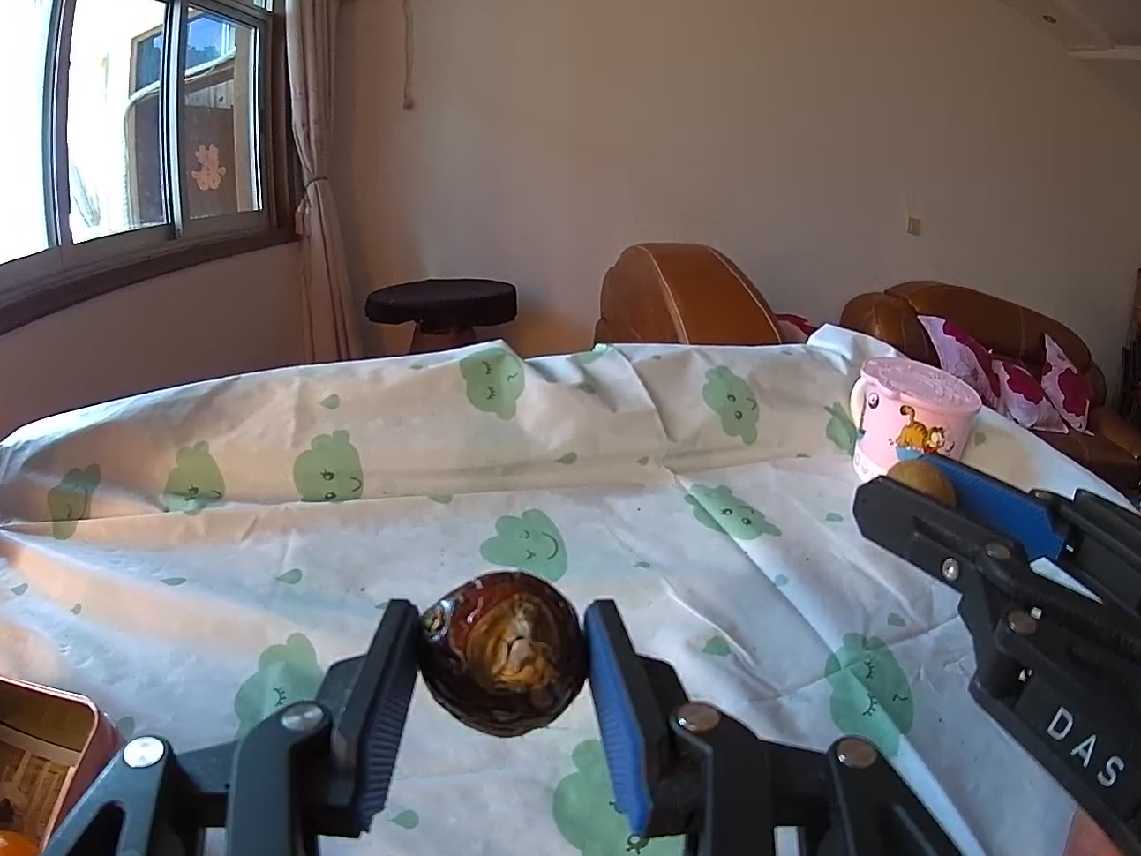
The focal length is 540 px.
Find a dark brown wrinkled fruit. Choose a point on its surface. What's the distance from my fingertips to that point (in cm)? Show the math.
Where the fingertips would meet: at (499, 619), depth ≈ 13.1 cm
Dark brown wrinkled fruit: at (503, 661), depth ≈ 10.2 cm
Forward = object depth - fingertip depth = 10.2 - 13.1 = -2.9 cm
Right of the fingertips ≈ 0.1 cm
Down from the fingertips ≈ 0.1 cm
Straight-line distance = √(forward² + right² + down²) = √((-2.9)² + 0.1² + 0.1²) = 2.9 cm
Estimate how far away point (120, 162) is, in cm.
110.6
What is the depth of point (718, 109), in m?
1.83
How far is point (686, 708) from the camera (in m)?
0.08
